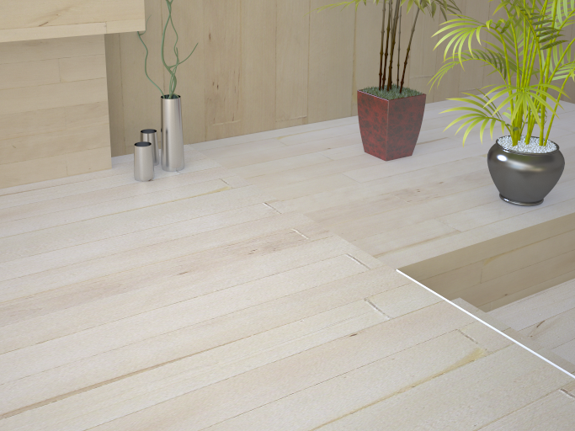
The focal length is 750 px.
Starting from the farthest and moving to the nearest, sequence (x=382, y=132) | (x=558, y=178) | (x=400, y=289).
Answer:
(x=382, y=132), (x=558, y=178), (x=400, y=289)

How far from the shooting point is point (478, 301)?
2430mm

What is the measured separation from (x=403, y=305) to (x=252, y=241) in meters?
0.56

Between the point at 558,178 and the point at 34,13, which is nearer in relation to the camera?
the point at 34,13

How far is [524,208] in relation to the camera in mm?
2595

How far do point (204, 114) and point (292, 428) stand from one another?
1.91 meters

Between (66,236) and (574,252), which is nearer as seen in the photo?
(66,236)

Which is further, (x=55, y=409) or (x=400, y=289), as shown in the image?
(x=400, y=289)

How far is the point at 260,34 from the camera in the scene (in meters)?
3.21

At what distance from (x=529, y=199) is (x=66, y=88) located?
169 centimetres

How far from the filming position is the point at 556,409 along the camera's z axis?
1599 millimetres

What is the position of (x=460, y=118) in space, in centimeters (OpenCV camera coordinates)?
(57, -32, 245)

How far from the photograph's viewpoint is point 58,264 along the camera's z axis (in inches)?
84.9

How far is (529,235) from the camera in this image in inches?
97.2

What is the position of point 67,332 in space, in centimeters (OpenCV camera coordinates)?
(-53, 28, 183)

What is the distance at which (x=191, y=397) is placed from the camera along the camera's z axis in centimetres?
161

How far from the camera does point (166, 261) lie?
2.19 metres

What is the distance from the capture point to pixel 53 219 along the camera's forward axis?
2.45 m

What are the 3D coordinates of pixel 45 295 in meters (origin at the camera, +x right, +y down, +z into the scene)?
(-0.64, 0.21, 1.99)

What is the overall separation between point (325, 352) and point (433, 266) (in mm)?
610

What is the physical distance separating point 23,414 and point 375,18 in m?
2.57

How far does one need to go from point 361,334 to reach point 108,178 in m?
1.36

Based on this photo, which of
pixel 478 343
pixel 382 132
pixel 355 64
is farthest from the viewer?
pixel 355 64
